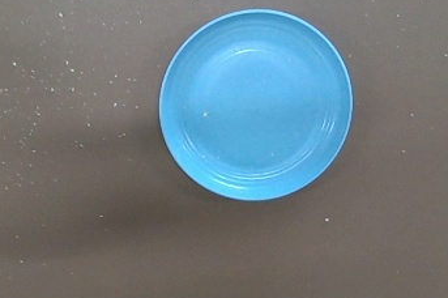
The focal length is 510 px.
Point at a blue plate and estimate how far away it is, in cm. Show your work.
Location: (257, 90)
Edge pixels: (160, 104), (352, 104)
Span in the image = 352 - 160 = 192 px
True span ≈ 19.7 cm
Distance from the camera = focal length * true span / span in the image = 510 * 19.7 / 192 = 52.3 cm
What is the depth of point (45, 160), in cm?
54.8
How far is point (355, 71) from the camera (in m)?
0.54
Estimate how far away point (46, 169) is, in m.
0.55
